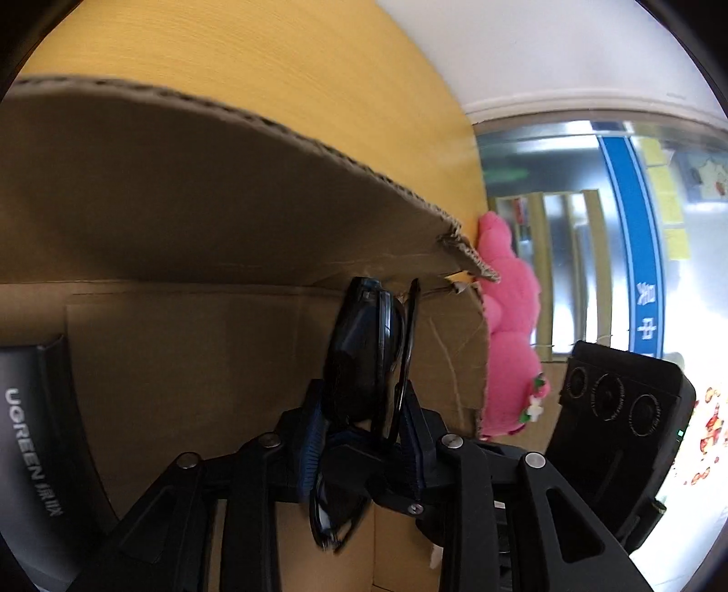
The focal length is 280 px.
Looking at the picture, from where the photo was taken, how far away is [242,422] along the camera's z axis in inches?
4.06

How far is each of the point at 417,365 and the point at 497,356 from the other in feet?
0.54

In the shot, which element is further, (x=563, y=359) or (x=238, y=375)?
(x=563, y=359)

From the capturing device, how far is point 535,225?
1.735 feet

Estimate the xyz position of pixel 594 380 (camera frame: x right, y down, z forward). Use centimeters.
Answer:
(11.6, 3.3, 9.8)

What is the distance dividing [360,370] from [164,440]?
0.260ft

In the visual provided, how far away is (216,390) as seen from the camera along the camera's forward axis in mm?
95

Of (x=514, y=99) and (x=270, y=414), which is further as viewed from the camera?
(x=514, y=99)

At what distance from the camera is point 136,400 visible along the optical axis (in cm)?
6.9

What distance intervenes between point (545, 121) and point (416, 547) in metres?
0.79

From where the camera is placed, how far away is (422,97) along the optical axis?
0.27 m

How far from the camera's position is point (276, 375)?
0.12 m

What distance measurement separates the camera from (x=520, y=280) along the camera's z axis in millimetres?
335

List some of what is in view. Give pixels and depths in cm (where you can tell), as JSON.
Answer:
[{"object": "cardboard box", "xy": [182, 205]}, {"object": "wooden table", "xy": [319, 68]}, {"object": "charger box", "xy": [27, 433]}, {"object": "pink plush toy", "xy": [510, 346], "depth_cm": 27.1}]

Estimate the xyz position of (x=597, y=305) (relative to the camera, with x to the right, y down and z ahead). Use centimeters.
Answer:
(51.9, -1.7, 44.3)

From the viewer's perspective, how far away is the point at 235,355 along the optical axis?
103 mm

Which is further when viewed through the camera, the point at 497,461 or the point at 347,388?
the point at 347,388

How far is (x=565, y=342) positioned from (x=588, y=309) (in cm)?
9.2
